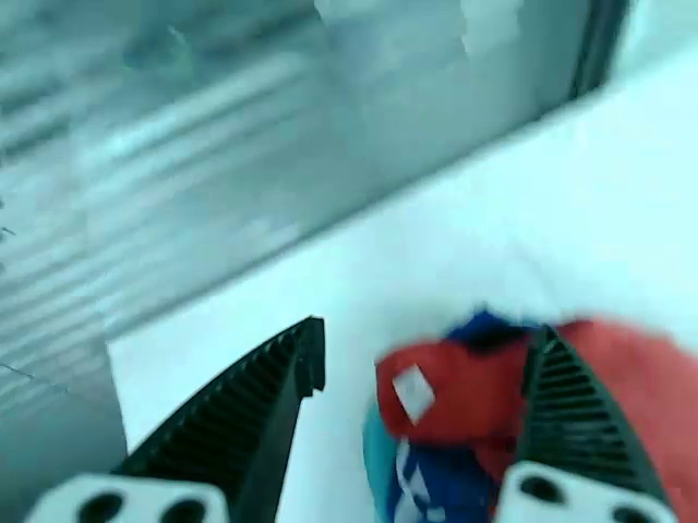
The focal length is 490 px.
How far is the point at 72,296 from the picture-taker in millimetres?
370

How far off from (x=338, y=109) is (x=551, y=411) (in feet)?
0.969

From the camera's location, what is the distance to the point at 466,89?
1.296 ft

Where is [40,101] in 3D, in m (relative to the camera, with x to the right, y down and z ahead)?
(-0.163, -0.085, 0.261)

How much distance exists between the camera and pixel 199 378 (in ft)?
1.139

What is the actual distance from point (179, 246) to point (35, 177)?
4.44 inches

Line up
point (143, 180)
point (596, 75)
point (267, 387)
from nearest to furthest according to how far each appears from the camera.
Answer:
point (267, 387) → point (143, 180) → point (596, 75)

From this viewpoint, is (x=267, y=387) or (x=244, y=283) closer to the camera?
(x=267, y=387)

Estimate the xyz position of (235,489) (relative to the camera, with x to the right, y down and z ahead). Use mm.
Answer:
(-18, 37, 80)

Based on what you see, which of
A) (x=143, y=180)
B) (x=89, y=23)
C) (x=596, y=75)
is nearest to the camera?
(x=89, y=23)

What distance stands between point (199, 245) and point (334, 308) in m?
0.120

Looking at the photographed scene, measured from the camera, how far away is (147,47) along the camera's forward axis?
264 millimetres

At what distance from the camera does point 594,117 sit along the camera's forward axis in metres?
0.405

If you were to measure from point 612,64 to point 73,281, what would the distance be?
1.523 feet

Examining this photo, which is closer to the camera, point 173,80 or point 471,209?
point 173,80

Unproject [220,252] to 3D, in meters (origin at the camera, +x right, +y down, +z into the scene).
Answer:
(-0.101, -0.008, 0.391)

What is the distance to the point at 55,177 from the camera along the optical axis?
11.72 inches

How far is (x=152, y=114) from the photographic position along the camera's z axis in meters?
0.295

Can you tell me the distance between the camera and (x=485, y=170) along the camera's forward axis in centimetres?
39.7

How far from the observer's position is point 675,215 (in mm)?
348

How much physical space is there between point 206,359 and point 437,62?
0.273m

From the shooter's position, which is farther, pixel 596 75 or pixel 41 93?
pixel 596 75

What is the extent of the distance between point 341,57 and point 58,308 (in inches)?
10.99
